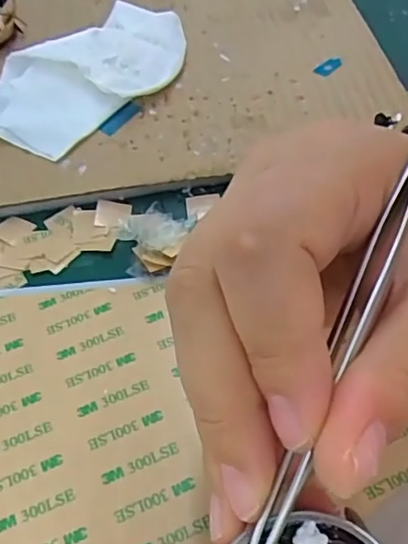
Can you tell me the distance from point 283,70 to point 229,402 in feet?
0.747

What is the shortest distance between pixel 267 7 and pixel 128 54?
3.70 inches

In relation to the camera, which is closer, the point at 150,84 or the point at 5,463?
the point at 5,463

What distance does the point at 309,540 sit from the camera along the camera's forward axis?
0.129 metres

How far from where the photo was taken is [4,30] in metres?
0.332

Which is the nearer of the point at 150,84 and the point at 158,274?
the point at 158,274

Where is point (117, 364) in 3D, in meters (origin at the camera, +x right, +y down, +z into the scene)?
(-0.032, 0.034, 0.216)

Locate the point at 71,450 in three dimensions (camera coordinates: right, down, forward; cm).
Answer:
(-4.4, 6.0, 19.6)

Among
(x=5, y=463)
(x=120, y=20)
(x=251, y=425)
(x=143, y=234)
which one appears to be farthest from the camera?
(x=120, y=20)

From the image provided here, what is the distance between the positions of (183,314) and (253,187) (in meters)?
0.030

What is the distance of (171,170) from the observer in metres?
0.268

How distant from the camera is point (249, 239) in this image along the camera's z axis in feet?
0.364

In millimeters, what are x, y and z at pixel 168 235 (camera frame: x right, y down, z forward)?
(-15, -15, 245)

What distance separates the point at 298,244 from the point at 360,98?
8.05 inches

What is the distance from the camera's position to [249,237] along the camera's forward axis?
0.111 metres

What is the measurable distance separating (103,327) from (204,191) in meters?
0.082

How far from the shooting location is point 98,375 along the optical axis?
213mm

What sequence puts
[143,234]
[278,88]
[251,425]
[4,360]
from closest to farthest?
[251,425], [4,360], [143,234], [278,88]

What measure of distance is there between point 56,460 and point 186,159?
143 mm

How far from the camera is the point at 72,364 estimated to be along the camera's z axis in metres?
0.217

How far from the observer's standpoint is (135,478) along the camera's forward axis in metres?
0.189

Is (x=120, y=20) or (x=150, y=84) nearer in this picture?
(x=150, y=84)

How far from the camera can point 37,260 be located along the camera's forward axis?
0.251 m
